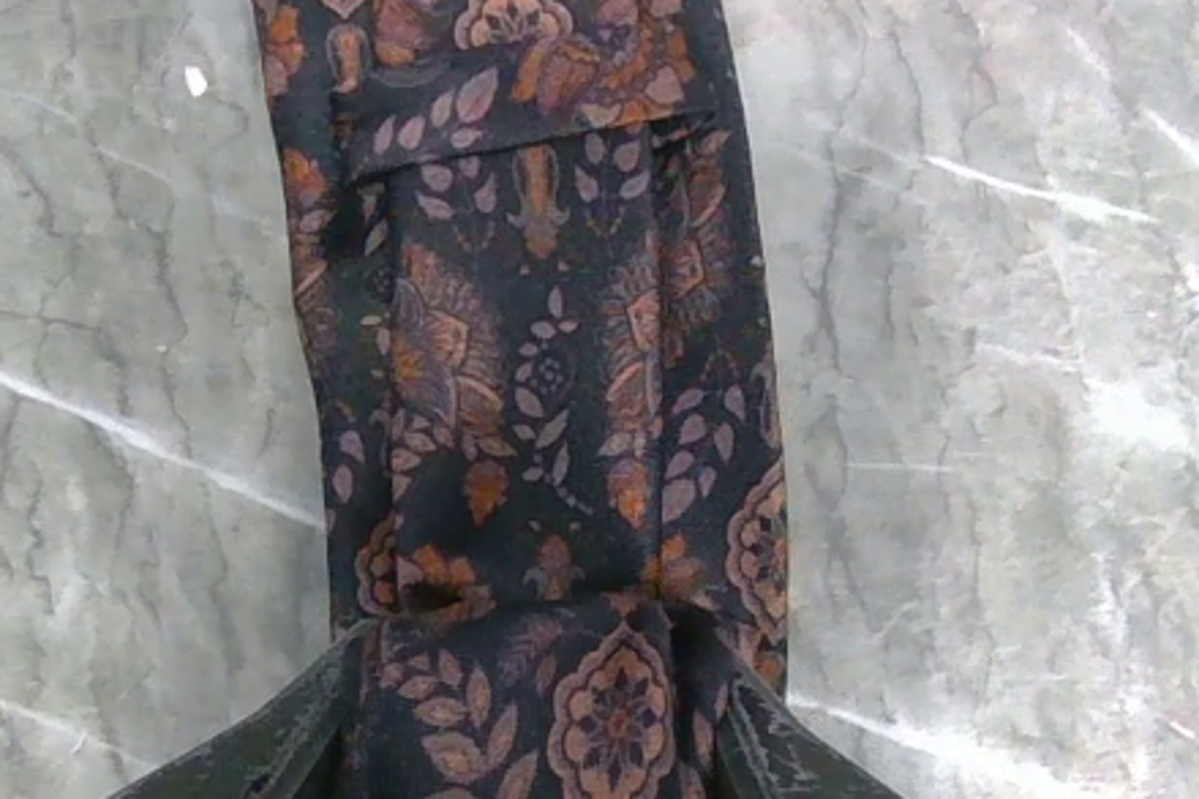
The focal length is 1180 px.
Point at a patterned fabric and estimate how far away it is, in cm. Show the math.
Position in the image: (500, 74)
Opposite edges: (328, 515), (782, 480)
Span in pixels = √((782 − 328)² + (515 − 480)²) = 455 px
True span ≈ 6.0 cm
Distance from the camera = focal length × true span ÷ span in pixels = 1180 × 6.0 ÷ 455 = 15.6 cm
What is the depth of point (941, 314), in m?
0.160
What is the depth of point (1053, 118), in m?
0.161
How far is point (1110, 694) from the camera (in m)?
0.156
